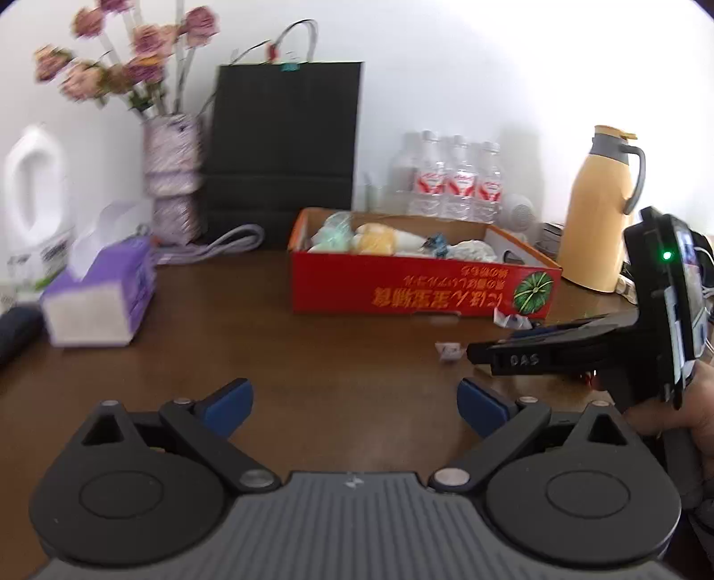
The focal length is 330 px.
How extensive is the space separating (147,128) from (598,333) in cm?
65.4

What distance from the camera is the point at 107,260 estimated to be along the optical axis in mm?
257

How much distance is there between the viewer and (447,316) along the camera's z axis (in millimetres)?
368

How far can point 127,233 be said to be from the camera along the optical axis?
0.606 meters

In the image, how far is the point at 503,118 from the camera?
1.861ft

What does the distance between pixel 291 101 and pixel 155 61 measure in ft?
0.759

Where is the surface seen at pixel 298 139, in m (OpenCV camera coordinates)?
(-0.090, -0.252, 0.478)

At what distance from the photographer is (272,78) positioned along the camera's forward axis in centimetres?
44.0

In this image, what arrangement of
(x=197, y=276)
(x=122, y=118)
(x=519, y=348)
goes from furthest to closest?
(x=122, y=118), (x=197, y=276), (x=519, y=348)

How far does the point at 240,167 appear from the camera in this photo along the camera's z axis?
49.0cm

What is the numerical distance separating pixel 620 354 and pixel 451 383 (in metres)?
0.139

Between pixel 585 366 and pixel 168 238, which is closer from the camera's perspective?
pixel 585 366

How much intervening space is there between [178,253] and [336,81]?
0.368m

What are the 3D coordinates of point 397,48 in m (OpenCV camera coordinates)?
(0.080, -0.479, 0.501)

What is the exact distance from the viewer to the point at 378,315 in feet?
1.168

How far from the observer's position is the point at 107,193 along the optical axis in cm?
56.9

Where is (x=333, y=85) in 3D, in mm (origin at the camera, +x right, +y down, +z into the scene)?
(-35, -334, 444)

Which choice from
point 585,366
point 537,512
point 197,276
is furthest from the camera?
point 197,276

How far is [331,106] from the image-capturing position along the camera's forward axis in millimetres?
457

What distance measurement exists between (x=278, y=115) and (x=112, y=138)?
16.33 inches

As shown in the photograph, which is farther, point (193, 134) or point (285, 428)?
point (193, 134)

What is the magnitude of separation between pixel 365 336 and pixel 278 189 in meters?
0.315

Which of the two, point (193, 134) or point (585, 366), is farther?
point (193, 134)
